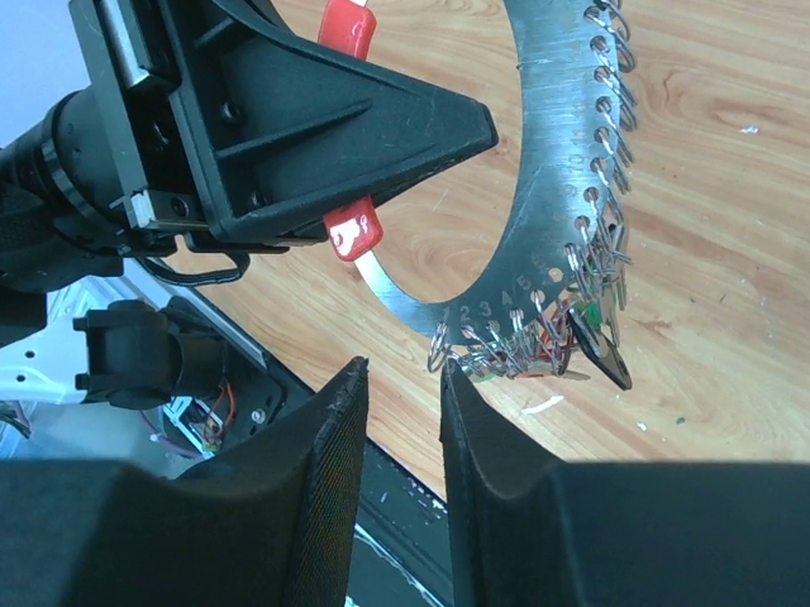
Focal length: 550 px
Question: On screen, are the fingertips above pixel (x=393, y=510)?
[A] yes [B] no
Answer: [A] yes

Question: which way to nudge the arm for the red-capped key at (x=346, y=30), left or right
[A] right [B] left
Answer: [B] left

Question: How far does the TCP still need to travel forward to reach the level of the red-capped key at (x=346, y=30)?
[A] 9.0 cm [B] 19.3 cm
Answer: [A] 9.0 cm

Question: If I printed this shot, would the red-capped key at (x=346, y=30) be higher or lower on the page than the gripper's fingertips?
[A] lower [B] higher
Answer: [B] higher

